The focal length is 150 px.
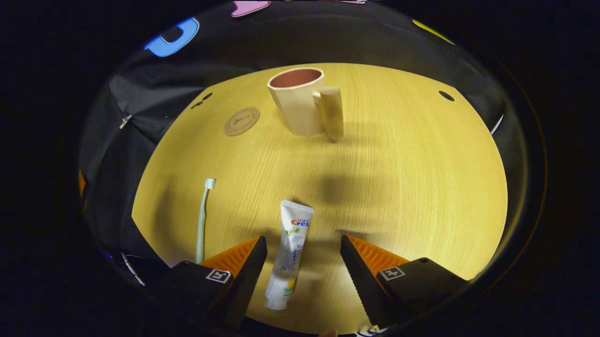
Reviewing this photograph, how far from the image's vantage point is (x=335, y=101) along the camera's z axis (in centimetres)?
14.0

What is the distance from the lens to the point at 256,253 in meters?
0.107

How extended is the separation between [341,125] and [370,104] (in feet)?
0.431

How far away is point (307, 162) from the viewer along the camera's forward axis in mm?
212

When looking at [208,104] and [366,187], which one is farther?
[208,104]

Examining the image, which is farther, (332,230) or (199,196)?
(199,196)

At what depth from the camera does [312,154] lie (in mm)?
217

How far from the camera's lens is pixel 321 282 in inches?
5.16

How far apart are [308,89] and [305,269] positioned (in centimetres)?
24.2

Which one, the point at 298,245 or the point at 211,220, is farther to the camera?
the point at 211,220

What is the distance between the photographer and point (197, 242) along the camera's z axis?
0.597 ft

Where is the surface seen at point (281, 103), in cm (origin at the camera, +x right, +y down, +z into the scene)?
(-2.5, -10.5, 18.0)

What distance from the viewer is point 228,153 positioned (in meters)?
0.262

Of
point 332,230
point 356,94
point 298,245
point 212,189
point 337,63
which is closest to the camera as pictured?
point 298,245

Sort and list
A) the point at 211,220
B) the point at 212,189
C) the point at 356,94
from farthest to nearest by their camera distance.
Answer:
the point at 356,94, the point at 212,189, the point at 211,220

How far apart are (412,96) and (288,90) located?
0.300 meters

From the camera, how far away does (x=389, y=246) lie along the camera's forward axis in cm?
13.3

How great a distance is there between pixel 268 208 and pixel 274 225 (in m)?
0.027

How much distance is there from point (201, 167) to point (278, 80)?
0.239 m

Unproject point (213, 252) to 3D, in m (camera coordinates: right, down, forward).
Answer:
(-0.135, 0.140, 0.176)

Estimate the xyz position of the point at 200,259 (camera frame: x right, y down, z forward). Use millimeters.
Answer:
(-164, 161, 165)

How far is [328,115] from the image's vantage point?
0.164 m

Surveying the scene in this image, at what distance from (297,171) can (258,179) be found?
0.198ft
